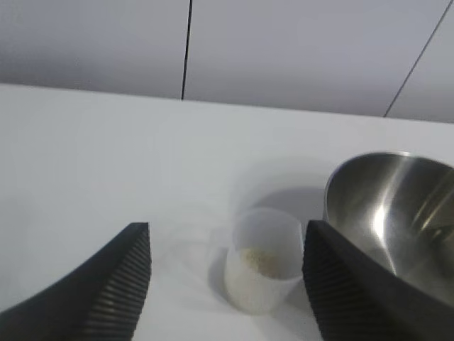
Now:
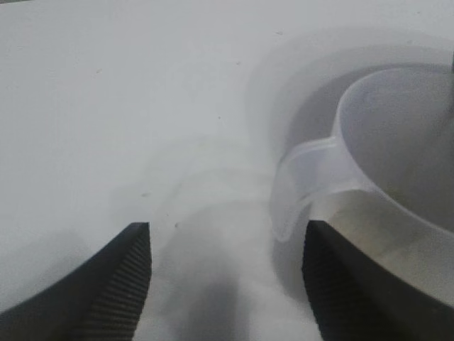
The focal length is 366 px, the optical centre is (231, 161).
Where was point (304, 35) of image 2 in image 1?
[288, 148]
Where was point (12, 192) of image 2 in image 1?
[108, 199]
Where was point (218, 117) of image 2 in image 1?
[219, 187]
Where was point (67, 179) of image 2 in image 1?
[134, 200]
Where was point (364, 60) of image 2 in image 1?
[317, 174]
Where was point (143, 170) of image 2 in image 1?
[171, 206]
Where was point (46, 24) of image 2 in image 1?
[143, 105]
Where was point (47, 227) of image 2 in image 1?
[120, 221]
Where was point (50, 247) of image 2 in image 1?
[120, 230]
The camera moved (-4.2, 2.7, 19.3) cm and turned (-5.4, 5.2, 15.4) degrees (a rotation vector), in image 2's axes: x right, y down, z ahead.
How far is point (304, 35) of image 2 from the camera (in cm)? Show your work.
Same point in image 1: (288, 148)
Lens distortion: small
Corrected for the turn = (288, 148) rotated by (5.4, -5.2, -15.4) degrees = (245, 104)
Parallax in y = 104 − 35 = 69 px
Pixels from centre = 104 − 161 = -57 px
Depth = (focal length × move down − pixels from centre × move ahead) ÷ parallax = (366 × 2.7 − (-57) × 19.3) ÷ 69 = (988.2 − (-1100.1)) ÷ 69 = 2088.3 ÷ 69 = 30.3 cm
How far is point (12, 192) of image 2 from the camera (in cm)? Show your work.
Same point in image 1: (108, 199)
Lens distortion: small
Corrected for the turn = (108, 199) rotated by (5.4, -5.2, -15.4) degrees = (82, 202)
Parallax in x = 82 − 12 = 70 px
Pixels from centre = 82 − 231 = -149 px
Depth = (focal length × move right − pixels from centre × move ahead) ÷ parallax = (366 × (-4.2) − (-149) × 19.3) ÷ 70 = (-1537.2 − (-2875.7)) ÷ 70 = 1338.5 ÷ 70 = 19.1 cm
